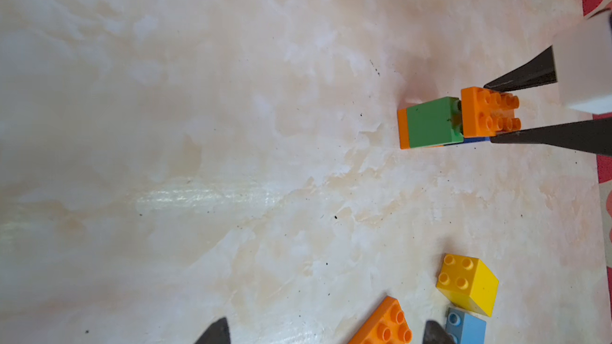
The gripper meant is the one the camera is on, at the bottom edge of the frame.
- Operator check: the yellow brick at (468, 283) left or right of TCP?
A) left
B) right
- B
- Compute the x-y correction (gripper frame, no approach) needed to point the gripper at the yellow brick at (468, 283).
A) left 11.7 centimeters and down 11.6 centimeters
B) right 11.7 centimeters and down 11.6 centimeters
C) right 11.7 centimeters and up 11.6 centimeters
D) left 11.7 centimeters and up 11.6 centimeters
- B
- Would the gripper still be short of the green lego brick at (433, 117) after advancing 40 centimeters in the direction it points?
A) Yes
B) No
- B
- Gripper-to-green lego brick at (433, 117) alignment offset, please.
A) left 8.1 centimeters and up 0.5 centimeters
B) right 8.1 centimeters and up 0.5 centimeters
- B
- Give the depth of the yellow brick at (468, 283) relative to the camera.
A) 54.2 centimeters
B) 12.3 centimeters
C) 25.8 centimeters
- C
